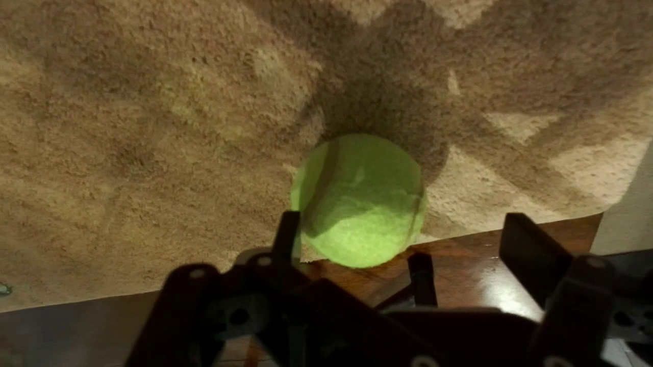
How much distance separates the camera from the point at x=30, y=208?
24.2 centimetres

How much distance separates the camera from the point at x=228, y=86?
17.4 centimetres

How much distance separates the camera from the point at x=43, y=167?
21.6 centimetres

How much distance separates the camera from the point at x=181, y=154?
20.4 centimetres

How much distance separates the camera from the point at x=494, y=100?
17.0 centimetres

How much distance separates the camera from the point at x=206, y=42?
16.0 centimetres

